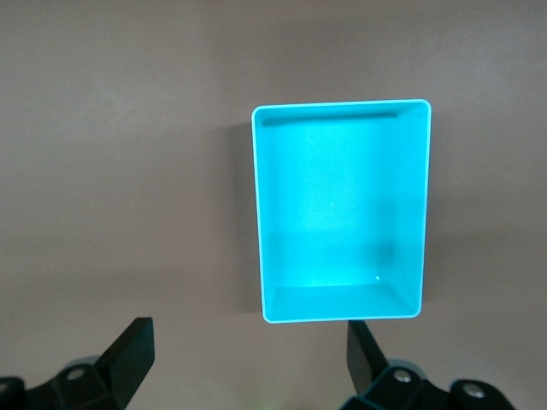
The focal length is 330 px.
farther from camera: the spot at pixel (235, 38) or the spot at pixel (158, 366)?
the spot at pixel (158, 366)
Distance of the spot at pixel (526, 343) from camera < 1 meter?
yes
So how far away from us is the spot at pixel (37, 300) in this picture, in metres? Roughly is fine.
about 0.57 meters
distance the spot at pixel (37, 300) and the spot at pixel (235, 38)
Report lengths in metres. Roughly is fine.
about 0.55 meters
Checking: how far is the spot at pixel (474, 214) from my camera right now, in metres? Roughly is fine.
about 0.52 meters
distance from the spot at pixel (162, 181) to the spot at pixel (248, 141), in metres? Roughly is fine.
about 0.15 meters
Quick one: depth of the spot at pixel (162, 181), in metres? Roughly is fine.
about 0.52 meters
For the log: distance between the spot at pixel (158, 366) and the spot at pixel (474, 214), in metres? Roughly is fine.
about 0.60 meters
